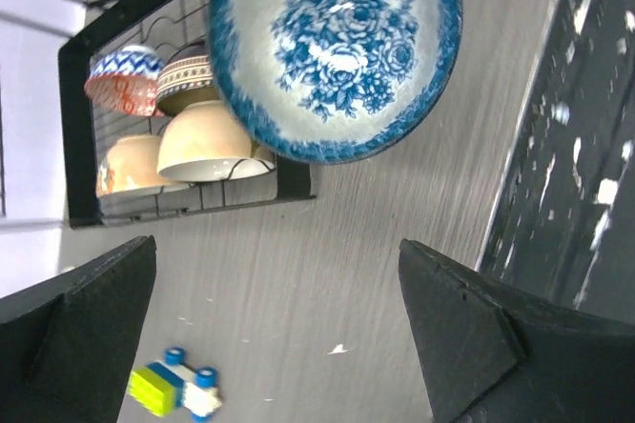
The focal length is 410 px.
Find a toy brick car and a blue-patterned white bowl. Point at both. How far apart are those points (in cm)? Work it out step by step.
Toy brick car: at (166, 387), depth ≈ 49.8 cm
Blue-patterned white bowl: at (335, 36), depth ≈ 22.7 cm
Difference across the image ≈ 36.3 cm
Depth difference = 49.8 − 22.7 = 27.1 cm
Distance = √(difference across the image² + depth difference²) = √(36.3² + 27.1²) = 45.3 cm
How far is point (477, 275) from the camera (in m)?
0.101
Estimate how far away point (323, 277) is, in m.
0.422
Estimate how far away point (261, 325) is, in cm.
47.3
